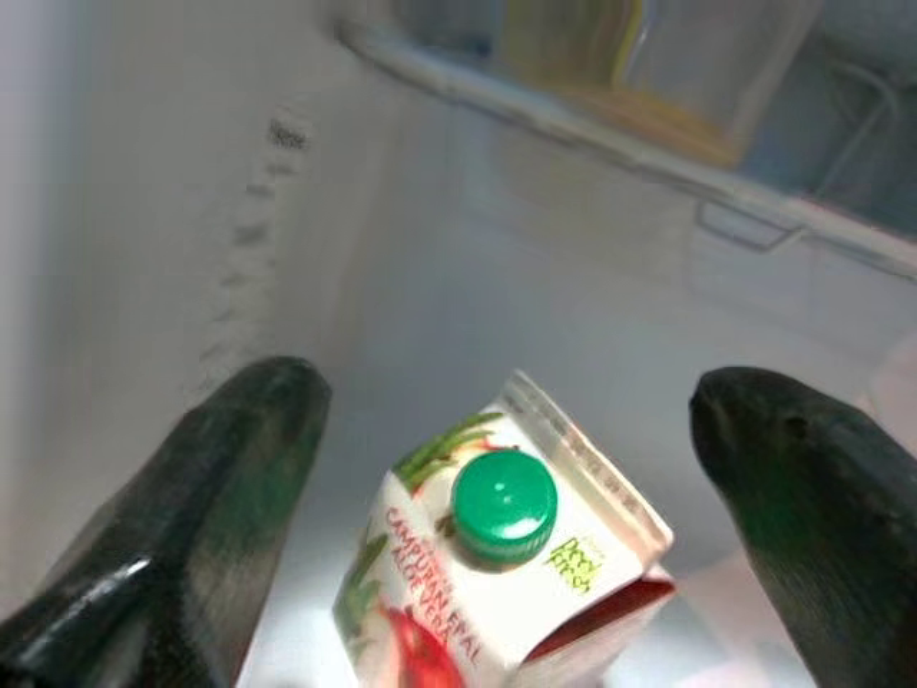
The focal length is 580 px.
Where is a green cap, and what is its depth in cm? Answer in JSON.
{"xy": [505, 493], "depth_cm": 13.9}
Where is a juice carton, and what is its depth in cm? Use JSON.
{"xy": [505, 569], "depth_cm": 13.3}
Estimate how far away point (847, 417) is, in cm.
7.1
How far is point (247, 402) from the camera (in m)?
0.076
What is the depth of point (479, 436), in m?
0.160
